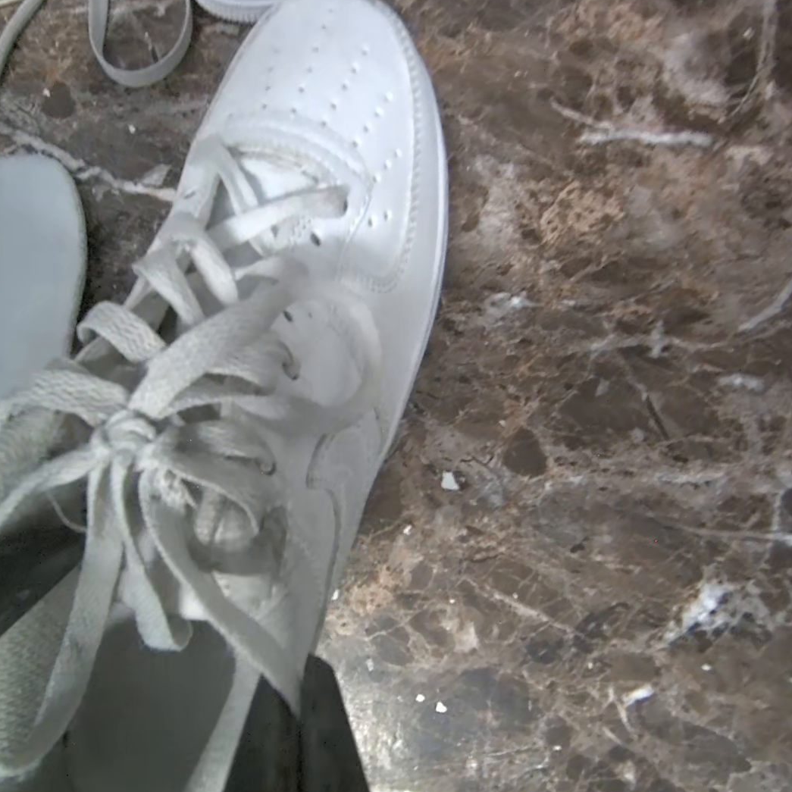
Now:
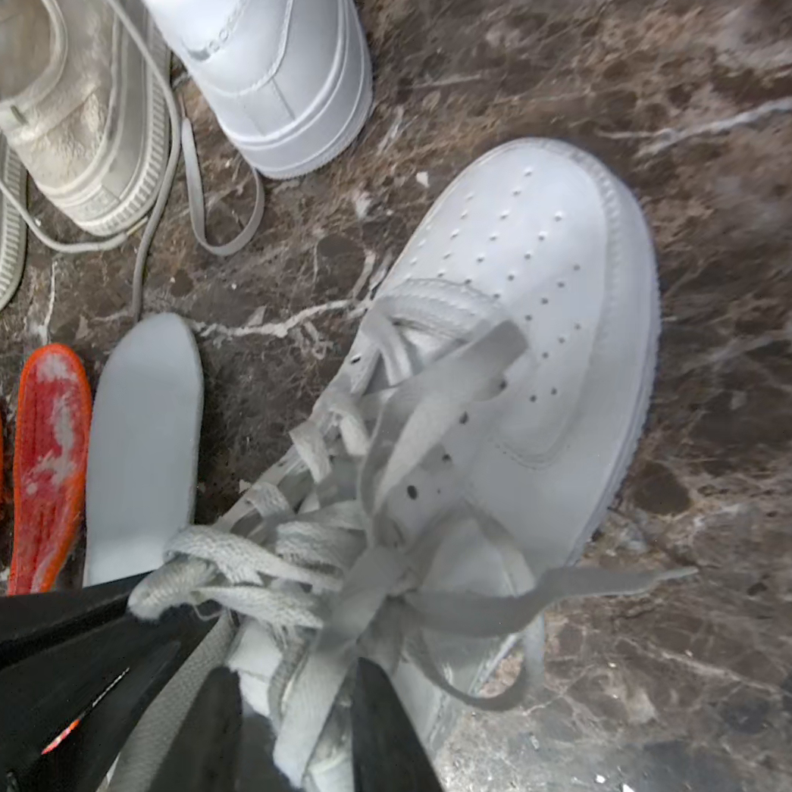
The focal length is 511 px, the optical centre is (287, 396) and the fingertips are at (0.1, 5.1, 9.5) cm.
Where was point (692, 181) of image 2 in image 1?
[615, 181]
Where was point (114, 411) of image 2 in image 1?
out of view
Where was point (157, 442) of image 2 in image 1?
[13, 314]
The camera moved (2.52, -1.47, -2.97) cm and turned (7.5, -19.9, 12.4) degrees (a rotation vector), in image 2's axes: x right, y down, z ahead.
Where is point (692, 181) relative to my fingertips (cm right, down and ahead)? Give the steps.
Match in image 1: (615, 181)
Lens distortion: small
With the camera's turn undone = (615, 181) rotated by (-7.5, 19.9, -12.4) degrees = (841, 96)
Shift in x = 841 - 692 = 149 px
Pixels from centre = 841 - 287 = 554 px
Depth = (focal length * move right - pixels from centre * move ahead) / shift = (511 * 2.52 - 554 * (-2.97)) / 149 = (1287.72 - (-1645.38)) / 149 = 2933.1 / 149 = 19.7 cm
Right of the camera ~ 15.7 cm
Down from the camera ~ -7.8 cm
From the fingertips = (right, down, depth) - fingertips = (15.7, -7.8, 19.7) - (0.1, 5.1, 9.5) = (15.6, -12.9, 10.2) cm
Is that point where the fingertips would close? no
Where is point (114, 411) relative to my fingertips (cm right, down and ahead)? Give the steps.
Match in image 1: out of view, so can't triangulate
Estimated depth ~ 29.5 cm
Right of the camera = (x - centre x) * depth / focal length = (114 - 287) * 29.5 / 511 = -10.0 cm
Down from the camera = (y - centre y) * depth / focal length = (411 - 396) * 29.5 / 511 = 0.9 cm
From the fingertips = (right, down, depth) - fingertips = (-10.0, 0.9, 29.5) - (0.1, 5.1, 9.5) = (-10.1, -4.2, 20.0) cm
Is that point where the fingertips would close? no
